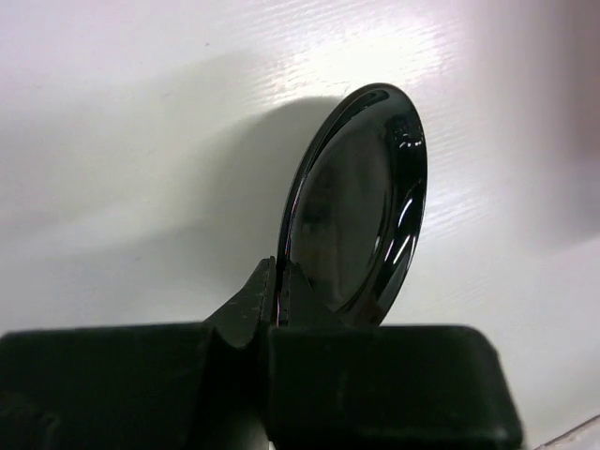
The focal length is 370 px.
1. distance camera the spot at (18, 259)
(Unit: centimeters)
About 20.2 centimeters.
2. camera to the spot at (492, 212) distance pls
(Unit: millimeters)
About 274 millimeters.
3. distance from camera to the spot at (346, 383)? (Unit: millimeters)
About 31 millimeters.
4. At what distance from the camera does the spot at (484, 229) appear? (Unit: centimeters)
About 27.7 centimeters.
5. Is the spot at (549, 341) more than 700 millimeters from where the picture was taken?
No.
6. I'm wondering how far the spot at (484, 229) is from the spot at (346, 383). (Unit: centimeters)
About 28.0 centimeters.
